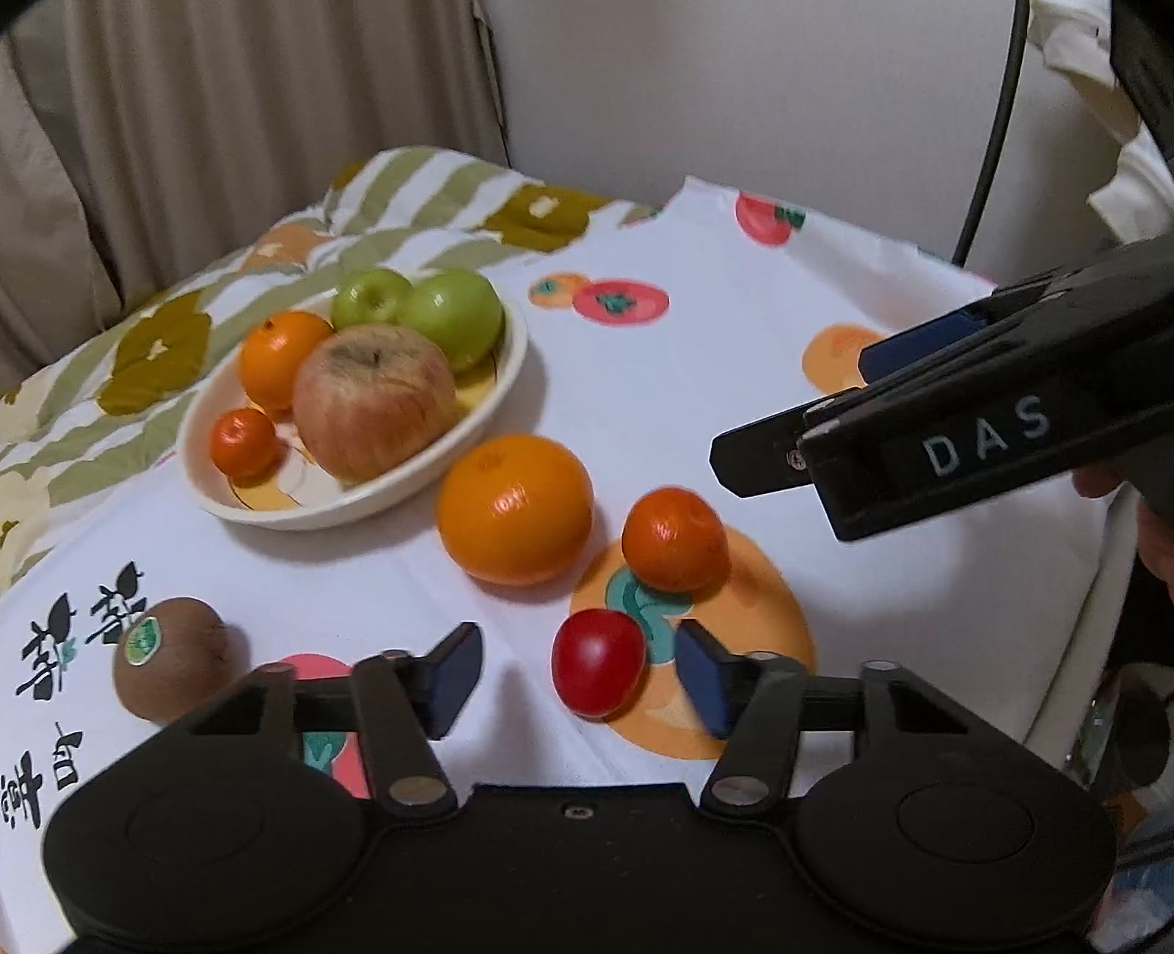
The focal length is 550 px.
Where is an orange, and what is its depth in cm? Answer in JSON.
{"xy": [515, 508], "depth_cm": 18.5}
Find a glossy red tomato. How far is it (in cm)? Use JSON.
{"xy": [596, 657], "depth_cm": 16.8}
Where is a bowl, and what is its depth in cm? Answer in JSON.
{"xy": [307, 485], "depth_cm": 24.8}
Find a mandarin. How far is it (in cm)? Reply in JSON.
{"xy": [275, 349], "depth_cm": 25.6}
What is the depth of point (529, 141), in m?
1.17
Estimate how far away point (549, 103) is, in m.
1.02
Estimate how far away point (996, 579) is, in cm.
19.1
